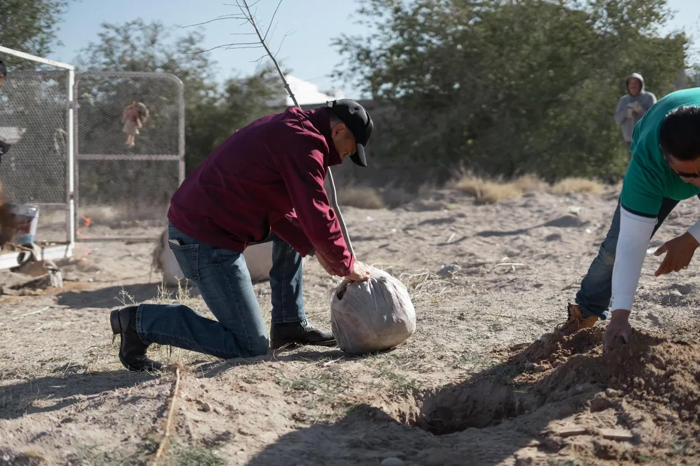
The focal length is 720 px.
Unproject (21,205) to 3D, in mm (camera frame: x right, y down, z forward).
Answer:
(-3798, -317, 8313)

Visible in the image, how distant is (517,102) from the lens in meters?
19.6

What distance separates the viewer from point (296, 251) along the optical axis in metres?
4.38

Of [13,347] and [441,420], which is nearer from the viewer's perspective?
[441,420]

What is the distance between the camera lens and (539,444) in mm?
2910

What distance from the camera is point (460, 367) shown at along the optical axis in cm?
403

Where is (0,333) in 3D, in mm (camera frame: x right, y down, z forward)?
(-2797, 805, 5764)

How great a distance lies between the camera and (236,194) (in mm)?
3764

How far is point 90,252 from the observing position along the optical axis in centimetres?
1025

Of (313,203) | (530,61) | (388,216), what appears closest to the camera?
(313,203)

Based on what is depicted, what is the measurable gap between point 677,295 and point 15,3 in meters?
9.73

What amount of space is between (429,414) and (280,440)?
2.95ft

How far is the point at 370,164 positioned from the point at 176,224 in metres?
17.8

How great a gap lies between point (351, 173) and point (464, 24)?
5254 millimetres

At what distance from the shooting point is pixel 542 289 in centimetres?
620

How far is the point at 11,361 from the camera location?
4.78m

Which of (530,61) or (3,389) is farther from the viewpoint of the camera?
(530,61)

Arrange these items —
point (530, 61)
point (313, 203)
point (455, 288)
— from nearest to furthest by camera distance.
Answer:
point (313, 203)
point (455, 288)
point (530, 61)

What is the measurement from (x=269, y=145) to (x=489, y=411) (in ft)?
5.70

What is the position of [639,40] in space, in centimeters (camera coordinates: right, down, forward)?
(747, -496, 1860)

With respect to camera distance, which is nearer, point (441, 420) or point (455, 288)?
point (441, 420)

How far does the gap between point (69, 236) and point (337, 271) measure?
6.46 m

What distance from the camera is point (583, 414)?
309 cm
